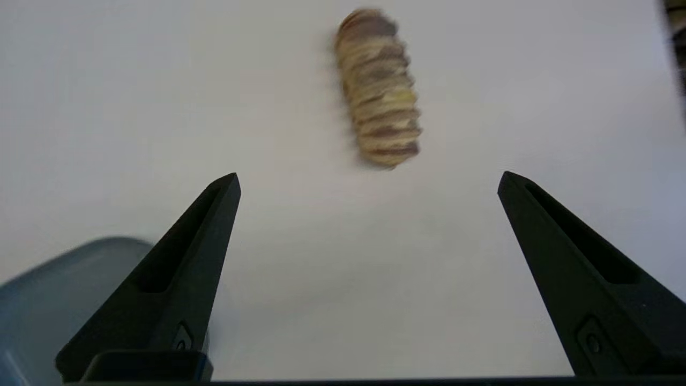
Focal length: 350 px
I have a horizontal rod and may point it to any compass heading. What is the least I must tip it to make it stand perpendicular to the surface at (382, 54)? 86 degrees.
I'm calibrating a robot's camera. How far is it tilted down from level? 71 degrees.
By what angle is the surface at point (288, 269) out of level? 0 degrees.
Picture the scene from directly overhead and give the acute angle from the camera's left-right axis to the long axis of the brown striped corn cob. 79 degrees.
